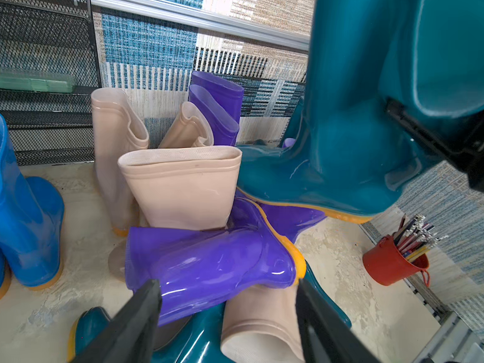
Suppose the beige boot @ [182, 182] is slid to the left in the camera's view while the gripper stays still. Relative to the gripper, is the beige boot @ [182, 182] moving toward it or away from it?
away from it
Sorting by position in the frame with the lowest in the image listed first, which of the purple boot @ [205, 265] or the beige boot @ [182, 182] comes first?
the purple boot
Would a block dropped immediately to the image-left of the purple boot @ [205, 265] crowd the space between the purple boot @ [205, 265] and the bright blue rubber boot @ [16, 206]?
yes
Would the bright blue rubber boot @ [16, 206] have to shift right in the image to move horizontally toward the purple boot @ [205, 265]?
yes
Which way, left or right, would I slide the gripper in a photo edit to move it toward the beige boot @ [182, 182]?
left
